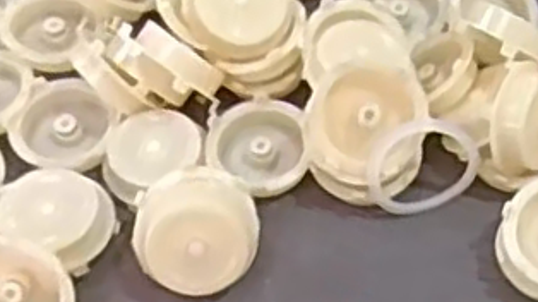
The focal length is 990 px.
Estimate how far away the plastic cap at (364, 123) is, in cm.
50.0
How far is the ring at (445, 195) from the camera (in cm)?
50.6
